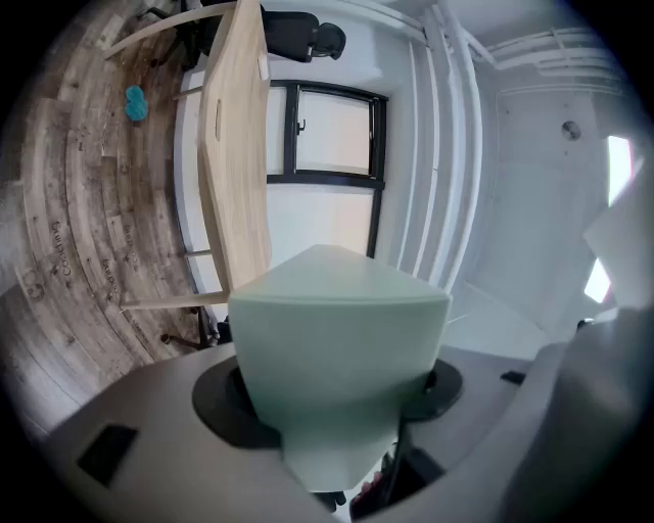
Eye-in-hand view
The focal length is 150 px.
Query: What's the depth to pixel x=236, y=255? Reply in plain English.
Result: 441 millimeters from the camera.
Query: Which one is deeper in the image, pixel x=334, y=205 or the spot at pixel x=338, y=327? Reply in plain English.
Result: It would be pixel x=334, y=205.
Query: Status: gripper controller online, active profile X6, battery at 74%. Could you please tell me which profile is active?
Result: The active profile is X6.
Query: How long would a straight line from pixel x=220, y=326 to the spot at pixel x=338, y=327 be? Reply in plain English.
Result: Close to 1057 millimeters.
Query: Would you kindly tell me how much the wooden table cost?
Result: I'm sorry, but the photo can't show how much the table cost.
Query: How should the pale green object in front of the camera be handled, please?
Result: Please grip it gently but firmly on opposite sides, and keep it steady while moving it slowly.
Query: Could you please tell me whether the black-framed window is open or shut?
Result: The black-framed window appears to be shut.
